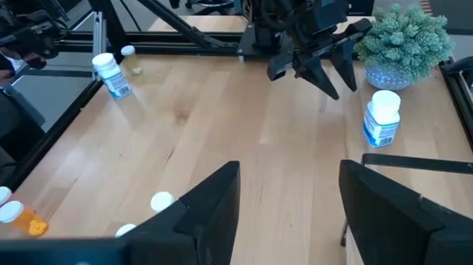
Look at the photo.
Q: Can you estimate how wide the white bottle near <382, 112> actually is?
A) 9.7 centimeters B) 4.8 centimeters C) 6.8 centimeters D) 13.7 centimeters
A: B
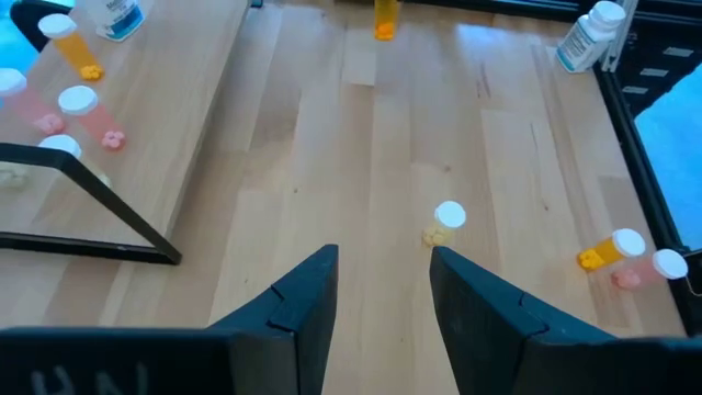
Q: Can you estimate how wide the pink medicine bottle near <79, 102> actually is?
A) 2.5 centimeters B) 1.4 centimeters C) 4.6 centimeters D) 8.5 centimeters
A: A
